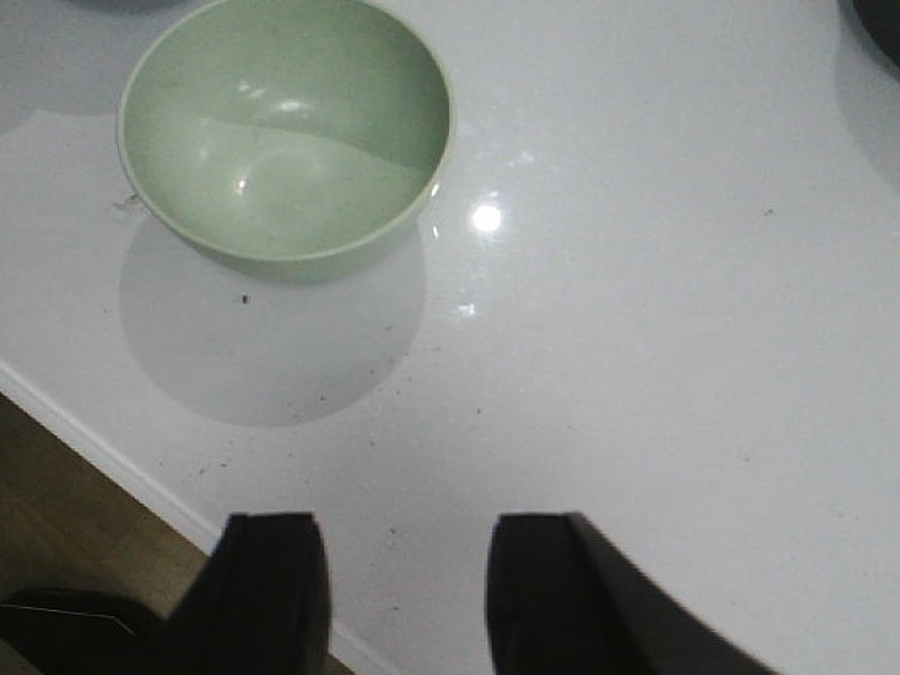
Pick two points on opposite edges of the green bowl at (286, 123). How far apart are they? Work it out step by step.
Physical size ~ 12.9 cm
Edges: (118, 131), (451, 131)
Size in pixels = 451 - 118 = 333 px
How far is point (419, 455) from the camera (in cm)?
32.4
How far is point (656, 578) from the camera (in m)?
0.306
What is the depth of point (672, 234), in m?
0.365
